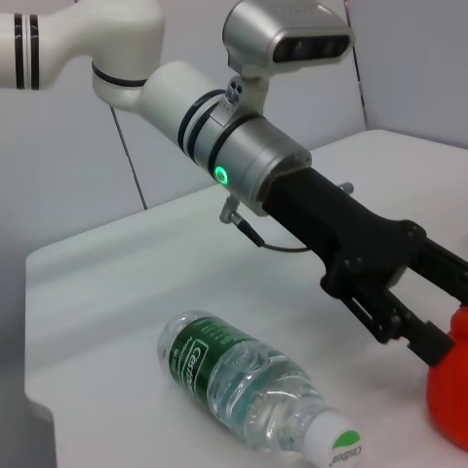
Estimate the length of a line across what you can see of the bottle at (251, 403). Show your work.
True size ~ 6.4 cm
Edges: (229, 431), (290, 359)
Size in pixels = sqrt((290 - 229)**2 + (431 - 359)**2) = 94 px
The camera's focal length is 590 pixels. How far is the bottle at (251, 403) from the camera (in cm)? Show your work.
Distance from the camera = focal length * true size / size in pixels = 590 * 6.4 / 94 = 40.2 cm
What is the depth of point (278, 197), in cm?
40.4
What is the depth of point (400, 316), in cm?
33.8
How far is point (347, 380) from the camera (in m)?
0.435
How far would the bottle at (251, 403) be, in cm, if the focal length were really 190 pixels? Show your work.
Distance from the camera = focal length * true size / size in pixels = 190 * 6.4 / 94 = 12.9 cm
